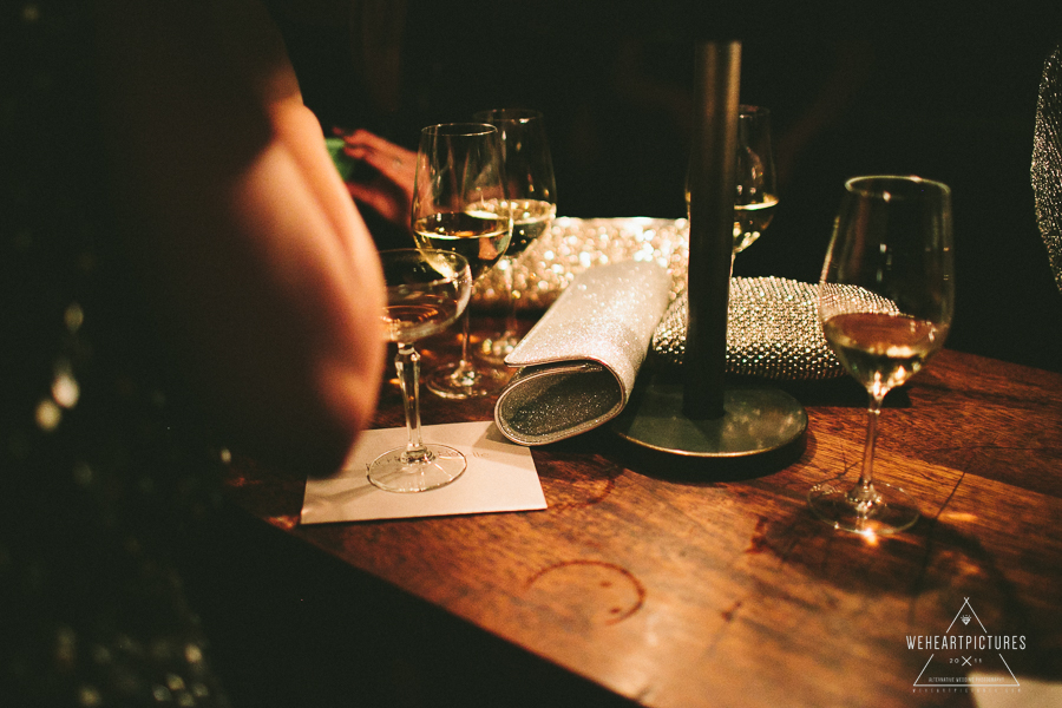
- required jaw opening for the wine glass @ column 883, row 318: 0.072 m.
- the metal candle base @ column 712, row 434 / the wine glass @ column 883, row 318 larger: The wine glass.
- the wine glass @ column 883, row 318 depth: 0.528 m.
